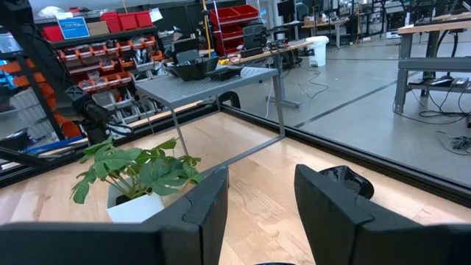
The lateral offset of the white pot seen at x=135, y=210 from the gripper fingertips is 15.0cm left.
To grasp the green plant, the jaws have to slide left.
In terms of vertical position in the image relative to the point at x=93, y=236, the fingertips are further up.
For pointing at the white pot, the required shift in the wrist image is down.
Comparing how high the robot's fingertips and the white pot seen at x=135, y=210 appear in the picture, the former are higher.
